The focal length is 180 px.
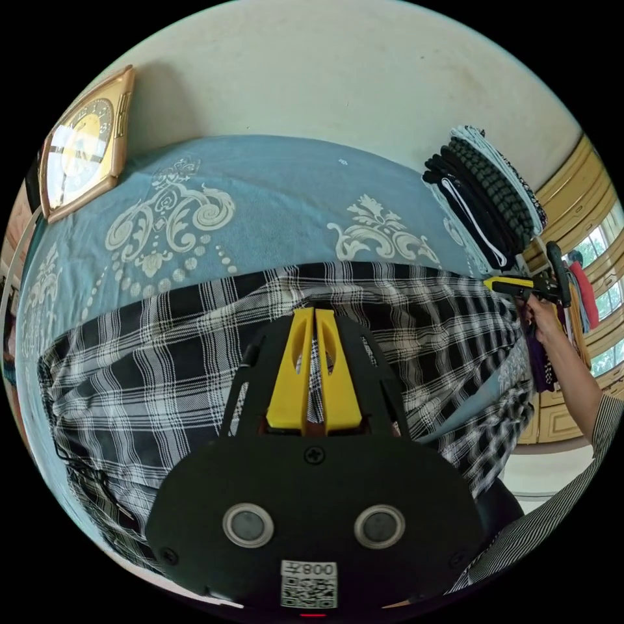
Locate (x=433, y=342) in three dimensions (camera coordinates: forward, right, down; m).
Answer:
(0.326, 0.244, 0.049)

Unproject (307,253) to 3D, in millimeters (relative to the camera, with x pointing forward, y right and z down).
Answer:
(318, -11, -116)

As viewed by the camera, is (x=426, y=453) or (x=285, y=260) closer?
(x=426, y=453)

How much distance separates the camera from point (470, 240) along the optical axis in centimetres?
50.6

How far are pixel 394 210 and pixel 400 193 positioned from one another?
0.14m

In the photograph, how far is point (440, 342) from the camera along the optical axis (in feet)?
1.08

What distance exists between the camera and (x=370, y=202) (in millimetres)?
420

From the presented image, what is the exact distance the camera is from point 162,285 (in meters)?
0.24

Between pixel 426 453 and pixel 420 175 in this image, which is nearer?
pixel 426 453

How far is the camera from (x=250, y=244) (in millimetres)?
295

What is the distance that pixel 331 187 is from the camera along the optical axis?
0.40 m

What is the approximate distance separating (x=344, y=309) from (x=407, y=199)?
1.661 feet

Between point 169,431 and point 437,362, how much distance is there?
1.543 feet

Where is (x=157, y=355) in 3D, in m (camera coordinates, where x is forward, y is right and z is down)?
(0.197, -0.219, 0.053)

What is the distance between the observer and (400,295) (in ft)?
1.10

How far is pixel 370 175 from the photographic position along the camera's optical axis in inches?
18.67

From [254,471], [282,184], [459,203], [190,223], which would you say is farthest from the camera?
[459,203]

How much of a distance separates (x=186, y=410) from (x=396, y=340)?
343 millimetres

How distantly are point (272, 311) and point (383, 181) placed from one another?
22.67 inches

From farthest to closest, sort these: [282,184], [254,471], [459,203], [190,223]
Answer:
[459,203] → [282,184] → [190,223] → [254,471]

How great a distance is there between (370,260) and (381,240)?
3.09 inches

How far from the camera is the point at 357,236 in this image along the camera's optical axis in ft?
1.19

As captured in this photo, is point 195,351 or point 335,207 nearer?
point 195,351
